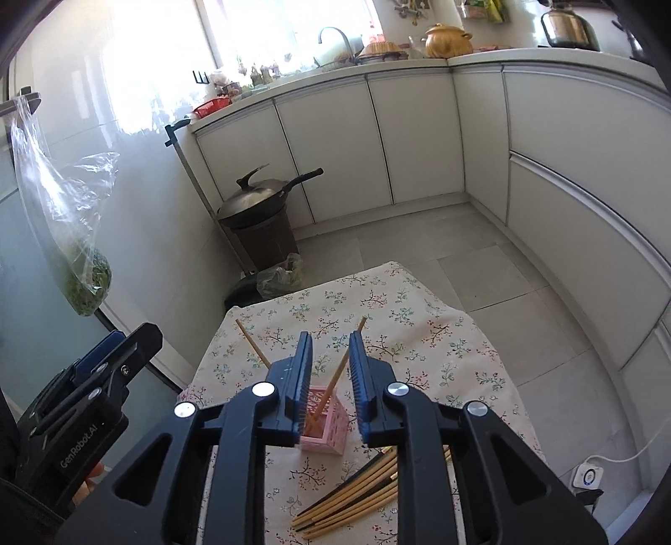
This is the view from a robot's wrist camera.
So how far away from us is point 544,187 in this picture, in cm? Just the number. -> 56.4
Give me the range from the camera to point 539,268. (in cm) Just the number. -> 74.2
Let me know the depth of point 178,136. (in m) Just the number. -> 0.828
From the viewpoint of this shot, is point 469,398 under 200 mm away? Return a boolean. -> false
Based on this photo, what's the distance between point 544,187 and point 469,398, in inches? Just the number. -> 27.3
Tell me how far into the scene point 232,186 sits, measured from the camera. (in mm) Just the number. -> 1119
